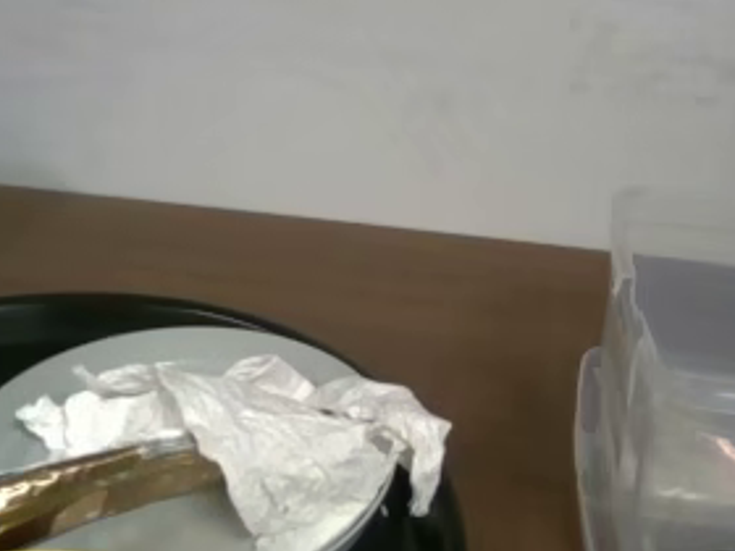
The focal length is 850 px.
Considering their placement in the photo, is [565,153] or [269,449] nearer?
[269,449]

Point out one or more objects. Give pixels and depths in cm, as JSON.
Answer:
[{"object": "napkins", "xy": [282, 449], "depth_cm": 31.6}]

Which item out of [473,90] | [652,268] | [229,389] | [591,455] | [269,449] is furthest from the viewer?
[473,90]

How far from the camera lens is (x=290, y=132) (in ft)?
2.037

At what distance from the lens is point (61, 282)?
539 millimetres

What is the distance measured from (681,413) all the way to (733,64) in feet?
1.161

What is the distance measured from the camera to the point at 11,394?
1.247 feet

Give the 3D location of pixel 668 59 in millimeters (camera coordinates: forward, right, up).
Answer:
(551, 191, 137)

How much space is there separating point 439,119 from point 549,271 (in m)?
0.129

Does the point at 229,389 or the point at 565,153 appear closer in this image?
the point at 229,389

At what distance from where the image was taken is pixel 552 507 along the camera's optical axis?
365 millimetres

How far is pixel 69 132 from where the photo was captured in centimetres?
65.5

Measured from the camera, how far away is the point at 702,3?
533 millimetres

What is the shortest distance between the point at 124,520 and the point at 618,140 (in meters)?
0.405

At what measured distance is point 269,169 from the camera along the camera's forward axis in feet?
2.093

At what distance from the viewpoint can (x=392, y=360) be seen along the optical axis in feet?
1.538

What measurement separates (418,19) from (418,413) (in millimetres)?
317

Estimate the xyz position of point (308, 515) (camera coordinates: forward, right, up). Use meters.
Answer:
(0.317, -0.022, -0.091)
